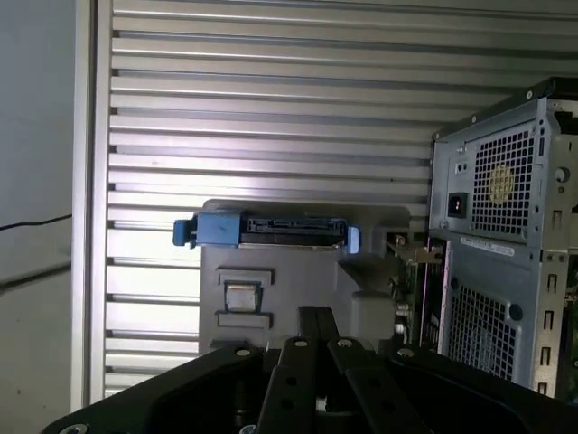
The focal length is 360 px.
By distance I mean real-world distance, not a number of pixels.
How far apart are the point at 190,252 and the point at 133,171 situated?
0.104 meters

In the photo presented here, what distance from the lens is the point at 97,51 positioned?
0.365 metres

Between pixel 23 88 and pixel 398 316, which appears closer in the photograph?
pixel 398 316

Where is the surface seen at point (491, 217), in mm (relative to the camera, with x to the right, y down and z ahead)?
(161, -3, 282)

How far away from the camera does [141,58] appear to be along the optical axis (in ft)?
1.203

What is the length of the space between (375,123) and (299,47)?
0.111 metres

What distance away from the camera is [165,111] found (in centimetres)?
37.0

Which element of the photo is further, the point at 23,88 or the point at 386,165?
the point at 23,88

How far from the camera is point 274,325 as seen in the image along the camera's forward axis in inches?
14.77

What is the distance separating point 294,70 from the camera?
36.9 cm

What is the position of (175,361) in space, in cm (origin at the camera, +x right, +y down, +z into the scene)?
(-12.3, 15.1, 38.4)

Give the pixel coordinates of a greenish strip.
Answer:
(411,266)

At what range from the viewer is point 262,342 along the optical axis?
37.6 centimetres

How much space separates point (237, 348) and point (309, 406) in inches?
1.57

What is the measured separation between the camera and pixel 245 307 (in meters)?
0.369

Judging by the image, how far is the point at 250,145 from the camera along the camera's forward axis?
1.224ft

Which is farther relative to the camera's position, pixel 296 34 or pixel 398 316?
pixel 296 34

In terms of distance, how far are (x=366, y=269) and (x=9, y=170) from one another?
1231 millimetres
